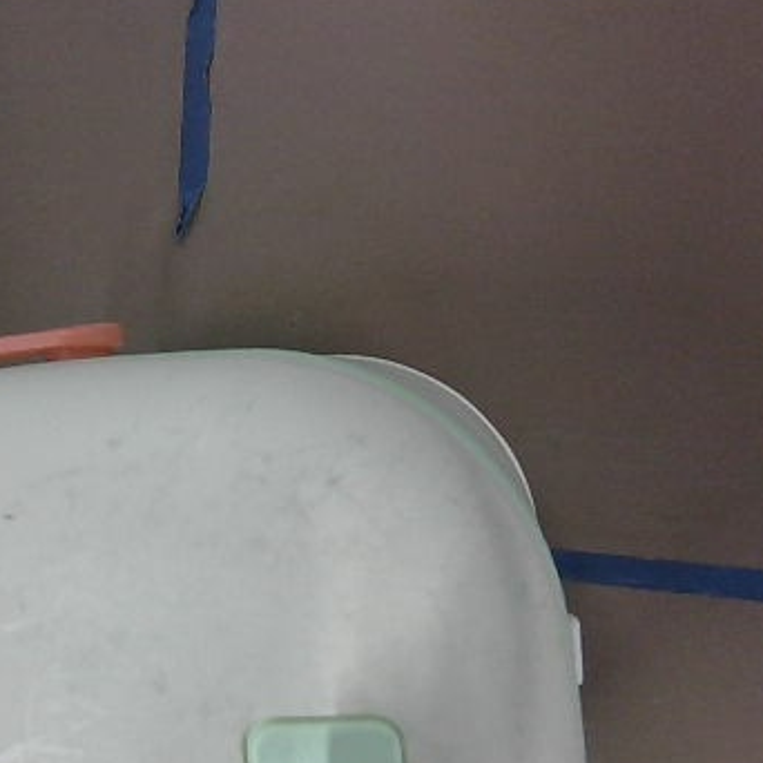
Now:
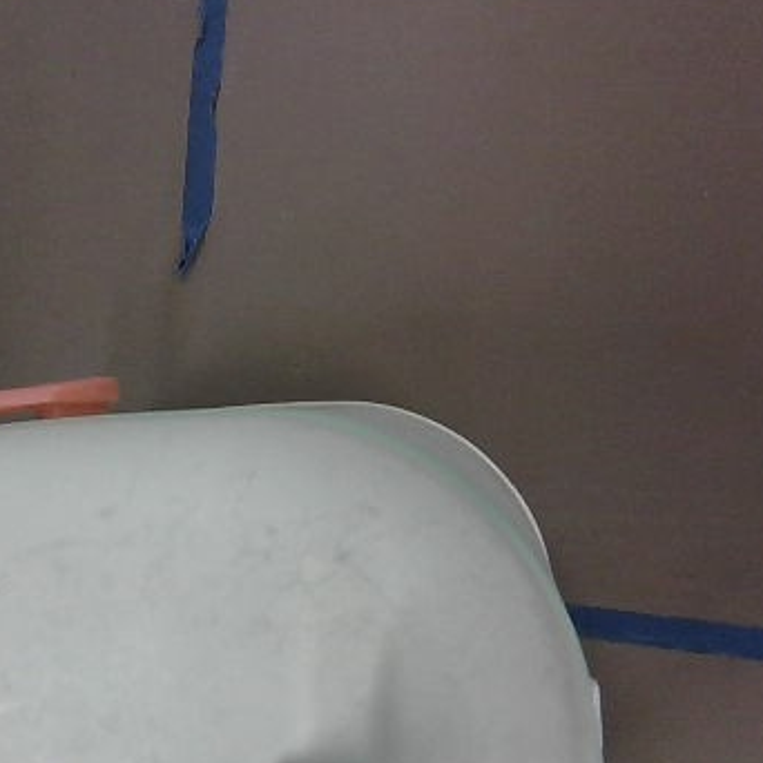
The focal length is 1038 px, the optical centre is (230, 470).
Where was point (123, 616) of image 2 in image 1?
[127, 531]
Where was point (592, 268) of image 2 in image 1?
[574, 225]
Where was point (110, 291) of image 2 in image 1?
[109, 256]
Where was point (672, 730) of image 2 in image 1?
[657, 669]
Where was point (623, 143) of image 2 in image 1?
[602, 103]
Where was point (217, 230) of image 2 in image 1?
[212, 195]
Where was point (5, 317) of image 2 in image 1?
[8, 285]
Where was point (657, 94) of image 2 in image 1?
[634, 55]
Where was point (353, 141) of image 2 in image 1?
[342, 106]
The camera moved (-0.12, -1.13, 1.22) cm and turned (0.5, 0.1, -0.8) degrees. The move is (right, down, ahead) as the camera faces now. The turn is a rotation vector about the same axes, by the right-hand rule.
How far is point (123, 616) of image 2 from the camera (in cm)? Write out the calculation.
Match in image 1: (127, 531)
Lens distortion: small
Without the rotation = (127, 531) rotated by (-0.5, -0.1, 0.8) degrees = (124, 539)
Parallax in y = 539 - 616 = -77 px
Pixels from centre = 539 - 470 = 69 px
Depth = (focal length × move down - pixels from centre × move ahead) / parallax = (1038 × (-1.13) - 69 × 1.22) / (-77) = (-1172.94 - 84.18) / (-77) = -1257.12 / (-77) = 16.3 cm
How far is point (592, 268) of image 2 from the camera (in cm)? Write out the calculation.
Match in image 1: (574, 225)
Lens distortion: small
Without the rotation = (574, 225) rotated by (-0.5, -0.1, 0.8) degrees = (575, 239)
Parallax in y = 239 - 268 = -29 px
Pixels from centre = 239 - 470 = -231 px
Depth = (focal length × move down - pixels from centre × move ahead) / parallax = (1038 × (-1.13) - (-231) × 1.22) / (-29) = (-1172.94 - (-281.82)) / (-29) = -891.12 / (-29) = 30.7 cm
